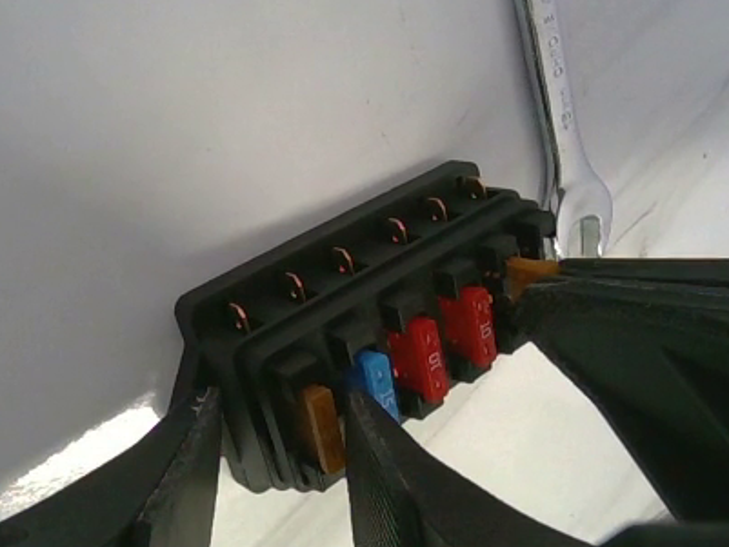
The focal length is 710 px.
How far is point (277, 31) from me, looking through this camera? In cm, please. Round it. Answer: Approximately 16 centimetres.
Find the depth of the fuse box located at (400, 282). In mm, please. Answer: Approximately 164 millimetres.
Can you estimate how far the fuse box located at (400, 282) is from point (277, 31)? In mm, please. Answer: Approximately 63 millimetres.
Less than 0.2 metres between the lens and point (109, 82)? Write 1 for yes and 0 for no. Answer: 1
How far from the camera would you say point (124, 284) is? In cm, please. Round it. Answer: Approximately 15 centimetres.
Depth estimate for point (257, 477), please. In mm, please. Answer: Approximately 163 millimetres.
